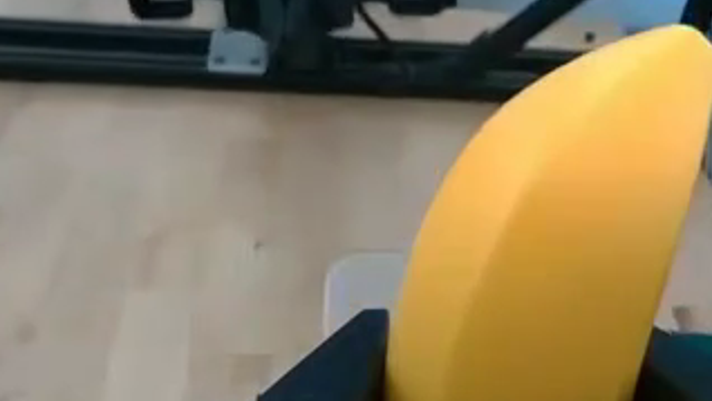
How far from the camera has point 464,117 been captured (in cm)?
65.2

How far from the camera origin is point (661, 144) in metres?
0.07

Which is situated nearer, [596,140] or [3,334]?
[596,140]

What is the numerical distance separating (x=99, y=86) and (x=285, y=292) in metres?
0.28

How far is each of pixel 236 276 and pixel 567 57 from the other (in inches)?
16.32

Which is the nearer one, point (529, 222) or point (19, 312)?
point (529, 222)

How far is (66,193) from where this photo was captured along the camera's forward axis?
550mm

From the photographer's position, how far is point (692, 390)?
0.245 ft

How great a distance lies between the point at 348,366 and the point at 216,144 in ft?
1.74

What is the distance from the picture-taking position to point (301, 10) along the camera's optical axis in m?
0.38

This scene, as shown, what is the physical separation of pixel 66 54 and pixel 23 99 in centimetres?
5.6

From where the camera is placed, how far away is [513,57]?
702 mm

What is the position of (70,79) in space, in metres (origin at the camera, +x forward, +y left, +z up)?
(0.652, 0.239, 0.102)

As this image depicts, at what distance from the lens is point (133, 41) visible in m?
0.68

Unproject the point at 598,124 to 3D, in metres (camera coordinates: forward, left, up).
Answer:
(0.074, -0.025, 0.008)

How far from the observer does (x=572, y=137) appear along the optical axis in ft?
0.24

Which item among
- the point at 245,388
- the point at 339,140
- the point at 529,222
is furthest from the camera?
the point at 339,140
